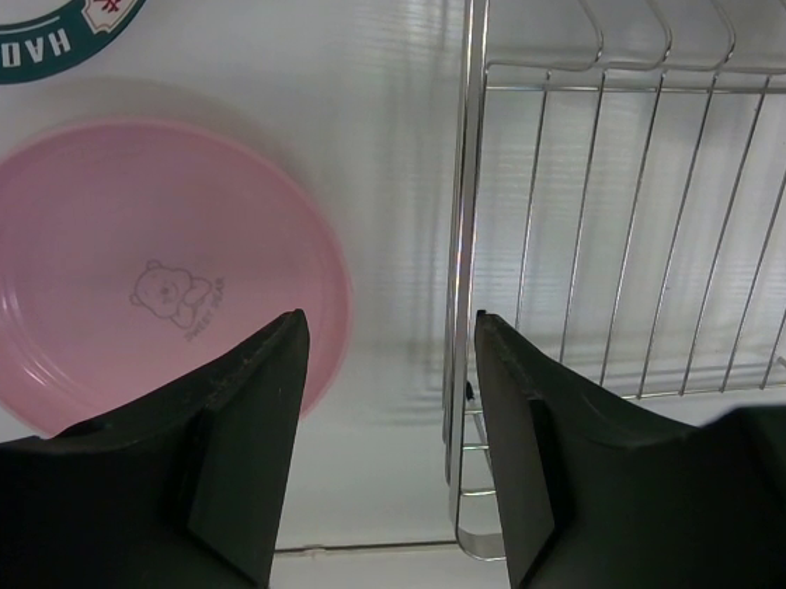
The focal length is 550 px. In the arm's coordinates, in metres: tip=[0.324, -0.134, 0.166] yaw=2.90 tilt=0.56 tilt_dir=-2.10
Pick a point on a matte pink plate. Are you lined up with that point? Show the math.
Matte pink plate: pixel (129, 248)
Spot straight below the gripper: (349, 193)
Error right in the picture ≈ -0.116 m
Error up in the picture ≈ -0.024 m
Picture right, in the arm's axes = (cos(yaw), sin(yaw)) = (cos(2.90), sin(2.90)) = (-0.971, 0.239)
Picture up, in the arm's axes = (-sin(yaw), cos(yaw)) = (-0.239, -0.971)
Move = error right · picture right + error up · picture up = -0.116 · (-0.971, 0.239) + (-0.024) · (-0.239, -0.971) = (0.118, -0.004) m
Target = tip + move = (0.324, -0.134) + (0.118, -0.004) = (0.442, -0.138) m
Distance to move = √(0.118² + (-0.004)²) = 0.118 m
Lined up (within 0.02 m)? 0.118 ≥ 0.02, so no
